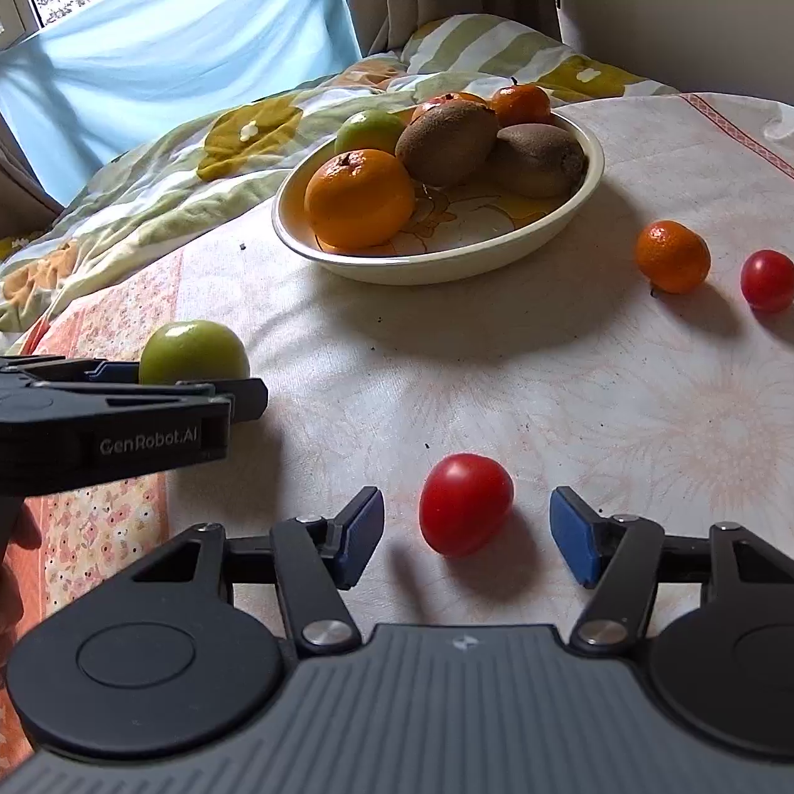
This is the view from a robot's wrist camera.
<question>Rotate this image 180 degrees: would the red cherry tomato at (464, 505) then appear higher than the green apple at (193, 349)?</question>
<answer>yes</answer>
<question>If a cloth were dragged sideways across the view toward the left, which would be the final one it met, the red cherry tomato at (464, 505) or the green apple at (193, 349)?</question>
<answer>the green apple</answer>
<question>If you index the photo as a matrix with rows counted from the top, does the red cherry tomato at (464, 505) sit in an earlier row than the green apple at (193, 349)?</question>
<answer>no</answer>
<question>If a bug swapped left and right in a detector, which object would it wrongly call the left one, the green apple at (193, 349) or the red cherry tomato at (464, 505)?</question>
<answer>the red cherry tomato</answer>
